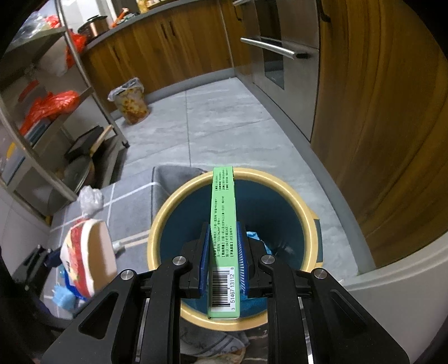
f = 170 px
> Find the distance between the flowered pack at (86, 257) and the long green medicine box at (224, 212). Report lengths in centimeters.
12.0cm
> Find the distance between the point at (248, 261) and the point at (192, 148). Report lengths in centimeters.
76.2cm
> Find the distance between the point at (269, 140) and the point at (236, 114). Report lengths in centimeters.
29.0cm
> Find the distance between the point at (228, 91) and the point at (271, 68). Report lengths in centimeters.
58.7cm
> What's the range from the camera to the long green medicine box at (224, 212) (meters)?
0.125m
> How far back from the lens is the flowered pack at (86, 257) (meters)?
0.096m
